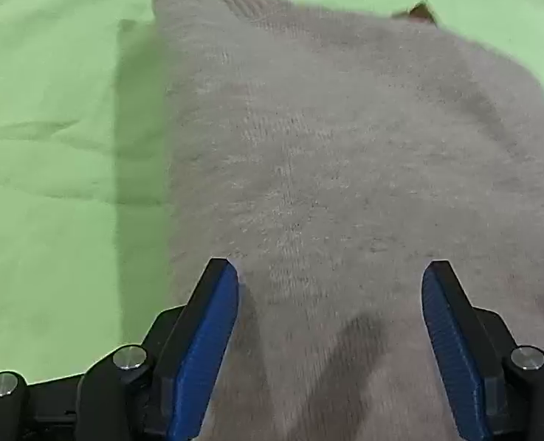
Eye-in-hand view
- Find the distance between pixel column 91, row 299 and the camera. [inches]
- 7.7 inches
- Depth reading at pixel column 497, row 118? [inches]
- 8.2 inches
- How far apart, point to point, are pixel column 354, row 196 and pixel column 441, row 91? [inches]
- 3.5 inches
- For this image, determine the depth of pixel column 441, row 91. [inches]
- 8.4 inches
- Which lies at a shorter distance from the camera: pixel column 361, row 267 or pixel column 269, row 397?
- Pixel column 269, row 397
- Pixel column 354, row 196 is how far from the camera? [inches]
- 6.8 inches
